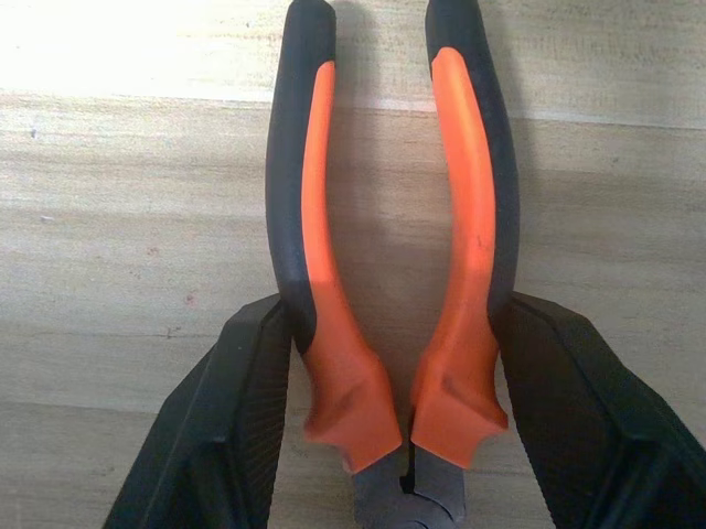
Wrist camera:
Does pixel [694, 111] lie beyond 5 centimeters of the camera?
yes
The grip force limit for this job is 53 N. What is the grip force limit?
The grip force limit is 53 N.
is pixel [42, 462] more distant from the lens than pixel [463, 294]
yes
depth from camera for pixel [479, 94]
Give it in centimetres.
8.7 centimeters
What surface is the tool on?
A light wood-grain surface
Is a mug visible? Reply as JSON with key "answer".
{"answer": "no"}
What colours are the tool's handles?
Orange and black
